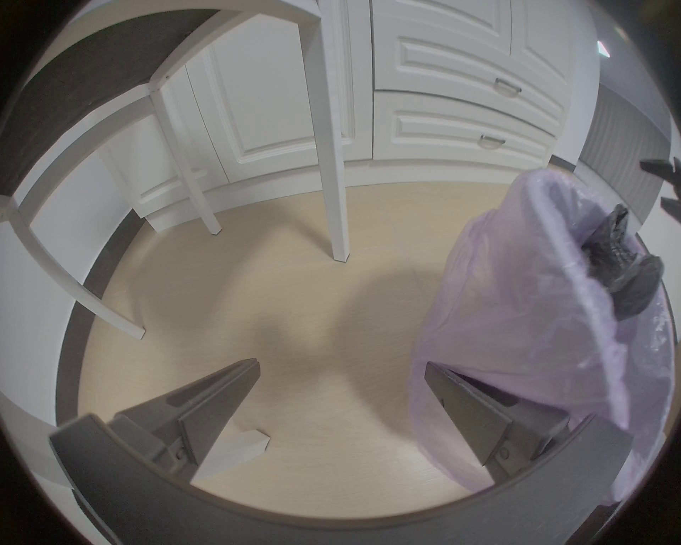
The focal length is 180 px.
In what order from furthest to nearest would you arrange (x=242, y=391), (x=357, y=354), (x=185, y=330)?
1. (x=185, y=330)
2. (x=357, y=354)
3. (x=242, y=391)

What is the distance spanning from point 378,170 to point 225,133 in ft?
1.37

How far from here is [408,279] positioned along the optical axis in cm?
31.7

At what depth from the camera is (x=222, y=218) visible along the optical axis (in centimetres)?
48.8

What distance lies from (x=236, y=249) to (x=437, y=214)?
50.6 cm

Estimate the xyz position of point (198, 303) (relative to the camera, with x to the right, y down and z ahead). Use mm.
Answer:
(-290, 61, 318)

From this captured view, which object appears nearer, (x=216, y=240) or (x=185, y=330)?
(x=185, y=330)

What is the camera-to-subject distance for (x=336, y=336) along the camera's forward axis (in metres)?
0.27

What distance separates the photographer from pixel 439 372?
0.250 ft

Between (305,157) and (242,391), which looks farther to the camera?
(305,157)

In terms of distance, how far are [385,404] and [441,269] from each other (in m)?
0.25

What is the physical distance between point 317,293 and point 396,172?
1.420 ft

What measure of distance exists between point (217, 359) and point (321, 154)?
0.34 m

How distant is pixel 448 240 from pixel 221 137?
0.59 metres

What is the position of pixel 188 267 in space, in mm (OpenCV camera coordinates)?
(-379, -16, 381)

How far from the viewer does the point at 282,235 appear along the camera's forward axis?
1.357 ft

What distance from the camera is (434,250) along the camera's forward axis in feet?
1.16

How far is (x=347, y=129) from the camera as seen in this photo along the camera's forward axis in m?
0.38

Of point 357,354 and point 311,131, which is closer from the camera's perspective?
point 357,354

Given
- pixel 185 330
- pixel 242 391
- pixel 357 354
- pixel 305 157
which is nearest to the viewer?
pixel 242 391

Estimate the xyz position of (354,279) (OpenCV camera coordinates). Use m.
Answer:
(0.025, 0.010, 0.327)

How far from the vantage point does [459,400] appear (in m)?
0.06

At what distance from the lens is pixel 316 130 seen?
0.17 m
